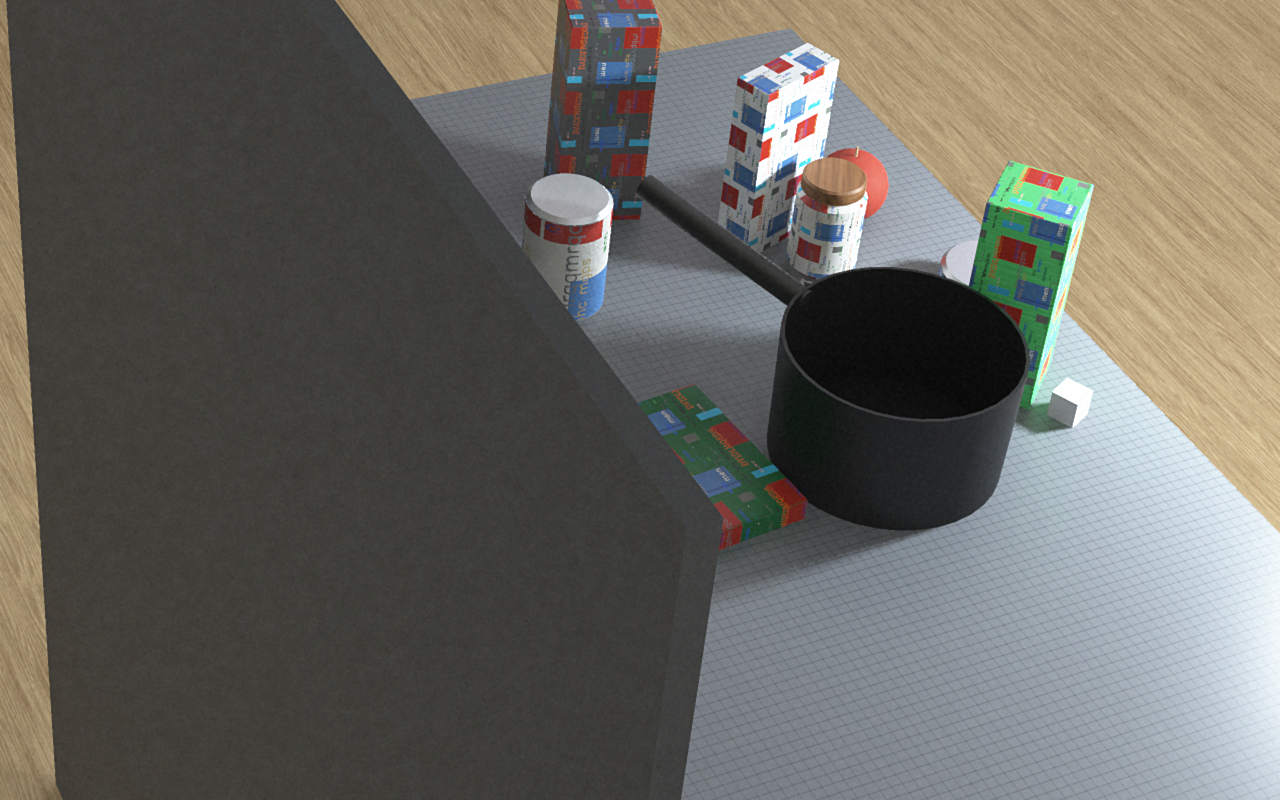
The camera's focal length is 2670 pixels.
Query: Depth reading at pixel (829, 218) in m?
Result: around 2.33 metres
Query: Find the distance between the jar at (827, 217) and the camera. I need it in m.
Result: around 2.33 metres
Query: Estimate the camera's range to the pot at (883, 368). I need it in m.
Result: around 2.27 metres
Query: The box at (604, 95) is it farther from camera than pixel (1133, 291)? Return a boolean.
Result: false
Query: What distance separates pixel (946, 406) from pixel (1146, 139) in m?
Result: around 2.00 metres
